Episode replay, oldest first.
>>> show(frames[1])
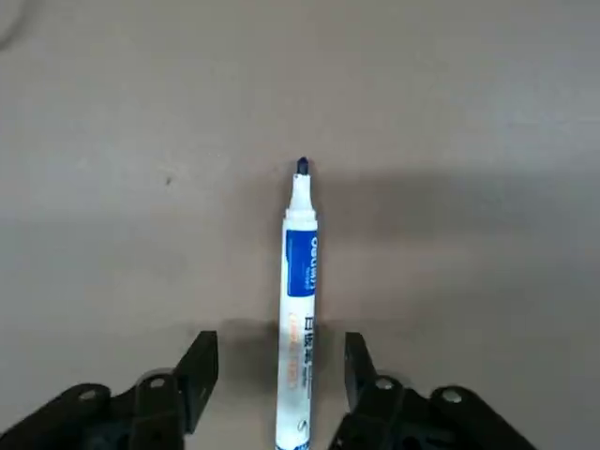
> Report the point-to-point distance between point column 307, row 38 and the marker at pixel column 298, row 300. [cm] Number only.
11.1
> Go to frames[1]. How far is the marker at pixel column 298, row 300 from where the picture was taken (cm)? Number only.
14.8
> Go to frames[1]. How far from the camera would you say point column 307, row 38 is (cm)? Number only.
15.5
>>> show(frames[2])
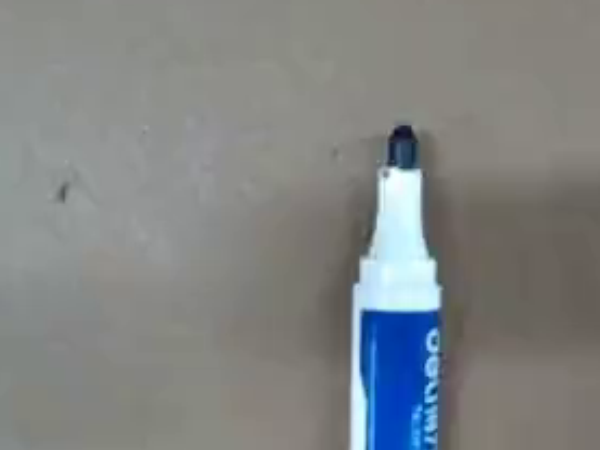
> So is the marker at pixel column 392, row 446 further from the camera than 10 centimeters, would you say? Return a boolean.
true
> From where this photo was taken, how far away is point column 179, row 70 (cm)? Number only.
15.4
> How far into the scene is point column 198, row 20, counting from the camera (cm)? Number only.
15.4
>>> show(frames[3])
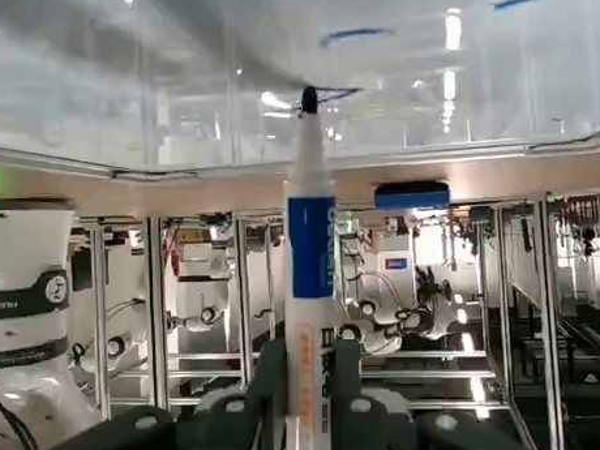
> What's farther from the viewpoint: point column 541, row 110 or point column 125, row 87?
point column 541, row 110
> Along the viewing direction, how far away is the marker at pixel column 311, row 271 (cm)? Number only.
13.7
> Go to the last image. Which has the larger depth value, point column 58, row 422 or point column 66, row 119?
point column 58, row 422
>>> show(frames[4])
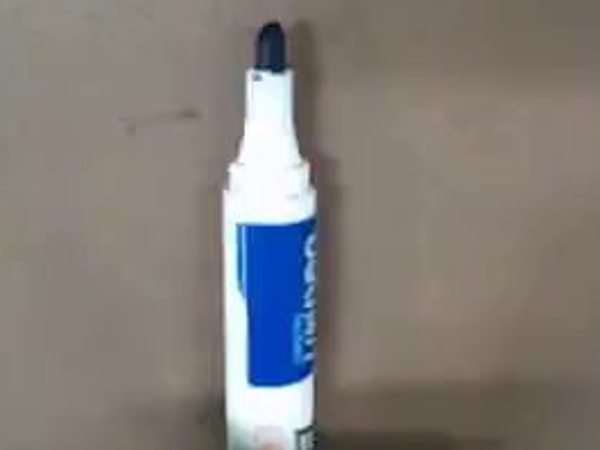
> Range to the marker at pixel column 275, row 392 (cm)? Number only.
14.4
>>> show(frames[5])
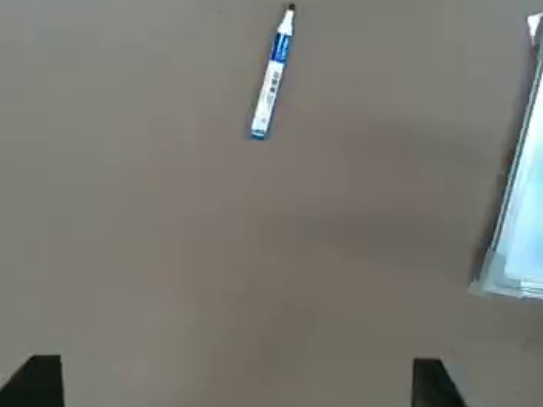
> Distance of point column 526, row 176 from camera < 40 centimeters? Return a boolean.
false
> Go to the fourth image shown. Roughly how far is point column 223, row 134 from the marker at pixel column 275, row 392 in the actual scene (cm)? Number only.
4.4
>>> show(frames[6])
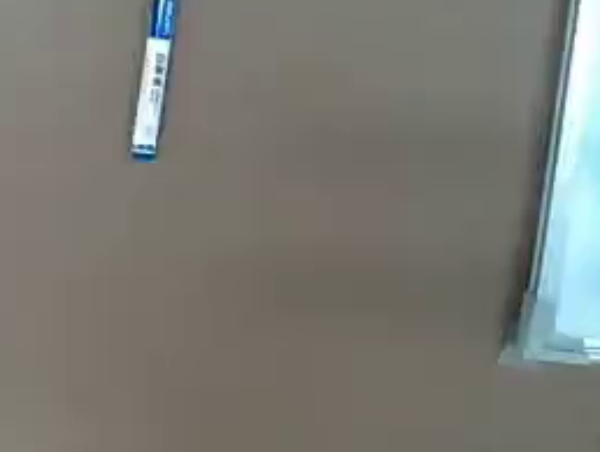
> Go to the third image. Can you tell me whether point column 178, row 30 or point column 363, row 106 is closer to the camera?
point column 178, row 30
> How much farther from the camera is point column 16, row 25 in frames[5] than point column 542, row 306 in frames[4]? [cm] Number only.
42.4
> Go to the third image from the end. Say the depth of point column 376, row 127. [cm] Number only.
14.5
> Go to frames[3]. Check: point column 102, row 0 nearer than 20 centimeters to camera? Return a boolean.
true
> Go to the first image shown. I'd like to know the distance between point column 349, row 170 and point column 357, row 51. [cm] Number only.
5.1
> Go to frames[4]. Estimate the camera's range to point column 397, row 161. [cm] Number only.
14.6
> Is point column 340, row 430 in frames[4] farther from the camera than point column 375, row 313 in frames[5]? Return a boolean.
false
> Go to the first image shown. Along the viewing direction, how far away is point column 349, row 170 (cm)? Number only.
16.0
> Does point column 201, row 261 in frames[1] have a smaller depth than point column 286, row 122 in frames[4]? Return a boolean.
false
